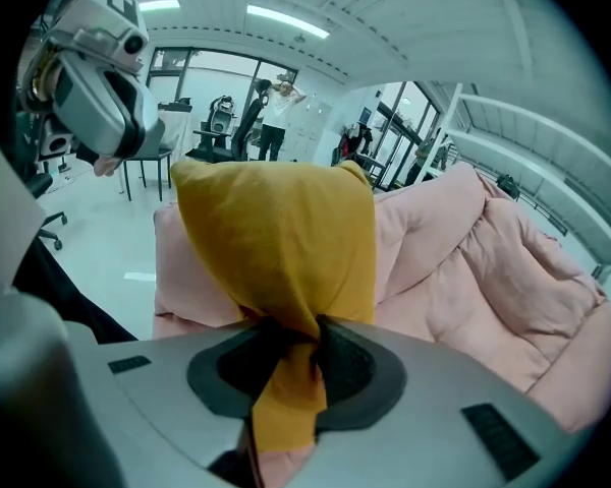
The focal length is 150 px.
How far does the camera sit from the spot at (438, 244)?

0.26 m

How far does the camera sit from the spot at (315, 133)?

3.21 m

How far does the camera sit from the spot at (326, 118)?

3.04 m

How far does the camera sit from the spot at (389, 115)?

3.78 m

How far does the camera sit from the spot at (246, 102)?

2.74 m

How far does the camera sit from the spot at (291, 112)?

2.75 m

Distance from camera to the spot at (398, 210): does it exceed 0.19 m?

Yes

